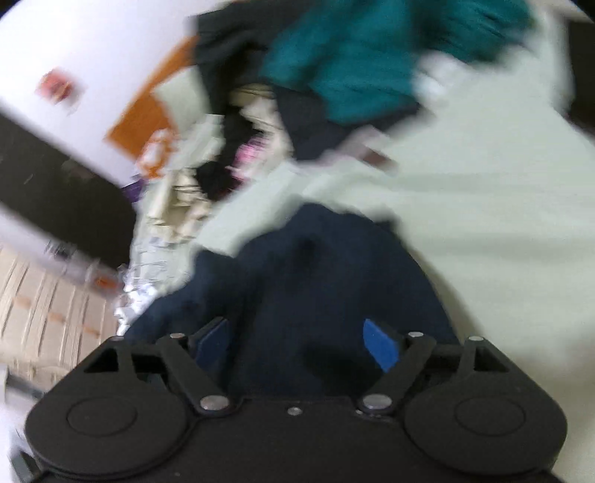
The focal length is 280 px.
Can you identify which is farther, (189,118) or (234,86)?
(189,118)

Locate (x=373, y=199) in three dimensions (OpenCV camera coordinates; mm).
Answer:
(96, -74, 345)

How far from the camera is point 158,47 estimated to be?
109.8cm

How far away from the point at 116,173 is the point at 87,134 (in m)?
0.364

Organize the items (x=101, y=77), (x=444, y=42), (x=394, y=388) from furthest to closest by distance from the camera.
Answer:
(x=101, y=77) → (x=444, y=42) → (x=394, y=388)

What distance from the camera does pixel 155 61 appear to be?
1154 millimetres

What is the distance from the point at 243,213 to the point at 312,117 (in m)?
0.236

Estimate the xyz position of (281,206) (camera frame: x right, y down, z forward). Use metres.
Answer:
(-0.030, -0.088, 0.475)

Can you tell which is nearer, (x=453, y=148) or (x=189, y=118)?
(x=453, y=148)

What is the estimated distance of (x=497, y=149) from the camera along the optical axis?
0.253 metres

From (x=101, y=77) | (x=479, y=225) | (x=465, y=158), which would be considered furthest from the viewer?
(x=101, y=77)

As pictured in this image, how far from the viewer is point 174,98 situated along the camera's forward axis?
4.030 feet

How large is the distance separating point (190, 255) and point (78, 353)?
130.3 centimetres

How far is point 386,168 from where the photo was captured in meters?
0.354

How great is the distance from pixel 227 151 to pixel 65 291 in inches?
63.65

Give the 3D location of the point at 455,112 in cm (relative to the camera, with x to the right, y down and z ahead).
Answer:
(22.5, -20.9, 31.5)

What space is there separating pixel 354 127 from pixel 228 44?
0.356 meters

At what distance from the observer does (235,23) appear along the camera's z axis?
1.389ft

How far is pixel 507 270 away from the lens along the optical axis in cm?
20.2

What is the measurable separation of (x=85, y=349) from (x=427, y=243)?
1.815 meters

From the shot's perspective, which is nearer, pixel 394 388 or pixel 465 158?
pixel 394 388

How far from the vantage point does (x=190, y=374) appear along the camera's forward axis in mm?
66

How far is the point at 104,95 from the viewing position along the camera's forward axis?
1.168m
